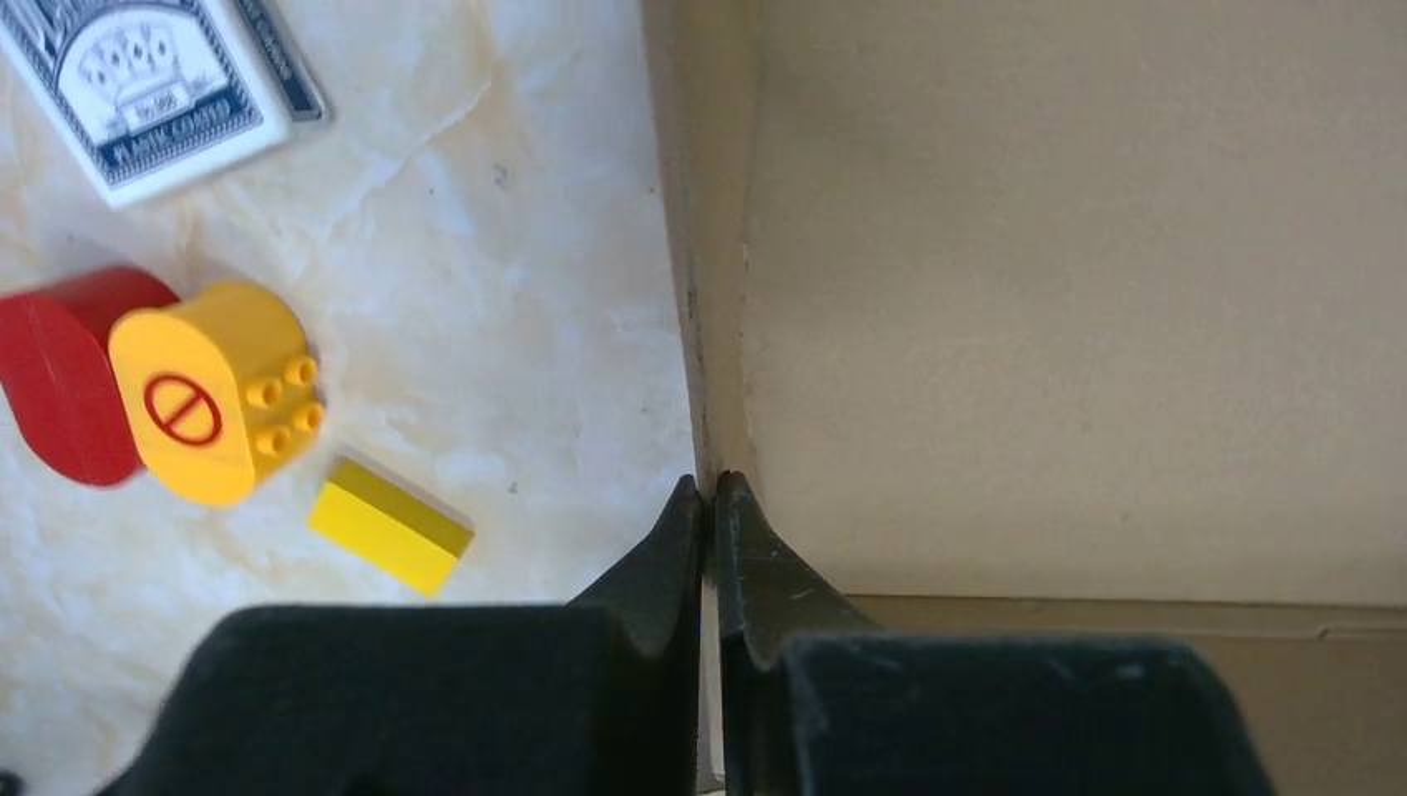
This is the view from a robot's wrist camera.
- What's the overall length of the yellow block at (369, 514)?
- Best guess, 5.0 cm.
- Looking at the picture, what's the actual width of the yellow block at (369, 514)?
- Best guess: 2.7 cm.
- Please tell me the depth of the red block at (60, 315) as seen from the camera.
- I'd estimate 19.7 cm.
- How far away from the viewer does the yellow block at (369, 514) sit?
- Somewhere near 23.7 cm.
